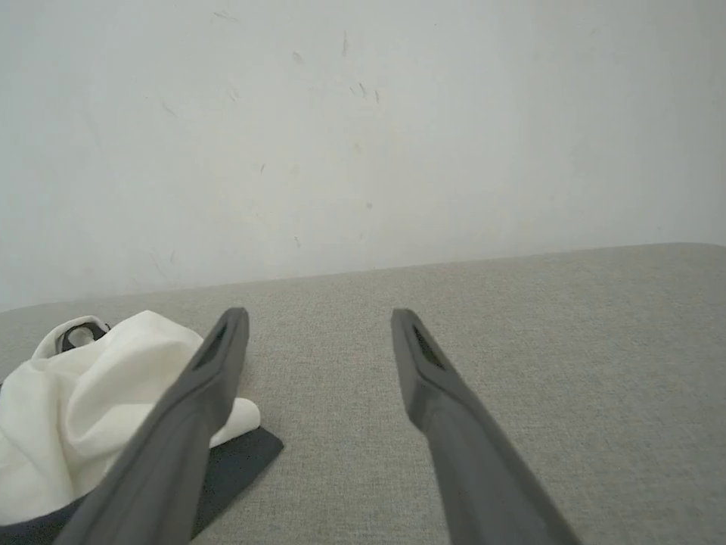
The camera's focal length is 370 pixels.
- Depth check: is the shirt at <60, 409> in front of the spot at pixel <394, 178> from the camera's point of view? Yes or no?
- yes
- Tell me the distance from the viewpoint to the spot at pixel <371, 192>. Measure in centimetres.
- It's roughly 55.8 cm from the lens.
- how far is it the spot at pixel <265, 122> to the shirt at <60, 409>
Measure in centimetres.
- Roughly 43.3 cm in a straight line.
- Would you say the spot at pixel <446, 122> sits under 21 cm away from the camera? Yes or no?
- no
